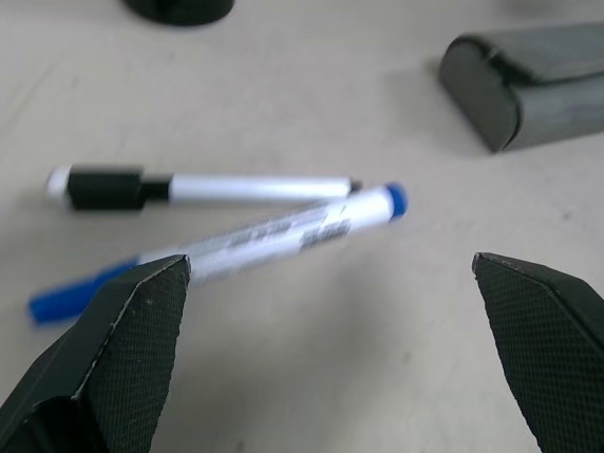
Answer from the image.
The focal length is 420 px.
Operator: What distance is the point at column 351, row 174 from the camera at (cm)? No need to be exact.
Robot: 16 centimeters
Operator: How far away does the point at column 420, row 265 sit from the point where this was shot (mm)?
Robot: 147 millimeters
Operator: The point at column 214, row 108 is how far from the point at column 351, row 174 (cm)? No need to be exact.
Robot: 6 centimeters
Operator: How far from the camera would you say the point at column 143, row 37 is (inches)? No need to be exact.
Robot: 7 inches
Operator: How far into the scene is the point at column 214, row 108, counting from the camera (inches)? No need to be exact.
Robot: 7 inches
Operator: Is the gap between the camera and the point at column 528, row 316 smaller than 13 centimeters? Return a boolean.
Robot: True
